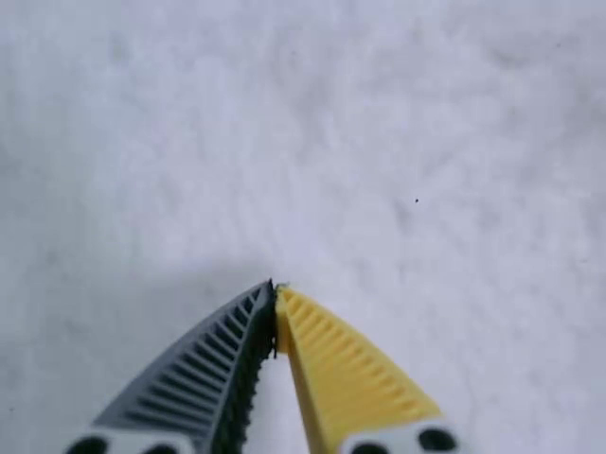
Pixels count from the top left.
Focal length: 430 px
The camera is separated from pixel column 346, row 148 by 15 centimeters.
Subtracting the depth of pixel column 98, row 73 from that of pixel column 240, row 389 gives -6 centimeters.
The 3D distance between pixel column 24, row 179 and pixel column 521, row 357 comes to 18 centimeters.
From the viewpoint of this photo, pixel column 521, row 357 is 14 centimeters away.
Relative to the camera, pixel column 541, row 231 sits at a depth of 14 centimeters.
